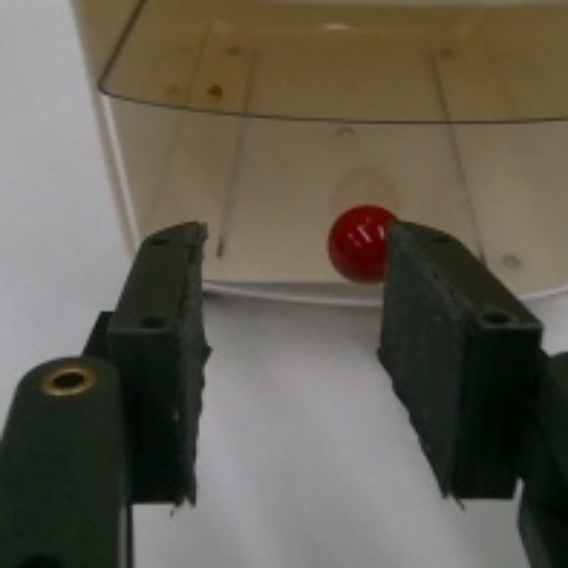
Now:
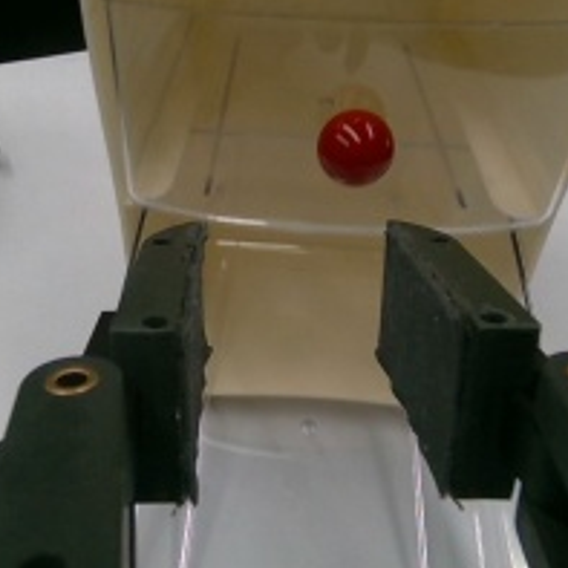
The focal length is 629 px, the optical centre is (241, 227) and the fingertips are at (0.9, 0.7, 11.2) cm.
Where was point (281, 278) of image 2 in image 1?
[309, 147]
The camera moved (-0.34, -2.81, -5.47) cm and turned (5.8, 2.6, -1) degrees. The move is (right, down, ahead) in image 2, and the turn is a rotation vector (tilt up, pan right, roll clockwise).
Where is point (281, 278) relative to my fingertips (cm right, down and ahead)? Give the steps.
In image 1: (309, 147)
Lens distortion: small
Corrected for the turn = (309, 147) rotated by (-5.8, -2.6, 1) degrees = (281, 212)
Disparity in y = 212 - 278 = -66 px
Pixels from centre = 212 - 227 = -15 px
Depth = (focal length * move down - pixels from centre * move ahead) / disparity = (629 * (-2.81) - (-15) * (-5.47)) / (-66) = (-1767.49 - 82.05) / (-66) = -1849.54 / (-66) = 28.0 cm
Right of the camera = (x - centre x) * depth / focal length = (281 - 241) * 28.0 / 629 = 1.8 cm
Down from the camera = (y - centre y) * depth / focal length = (278 - 227) * 28.0 / 629 = 2.3 cm
From the fingertips = (right, down, depth) - fingertips = (1.8, 2.3, 28.0) - (0.9, 0.7, 11.2) = (0.9, 1.6, 16.8) cm
Between the fingers? no
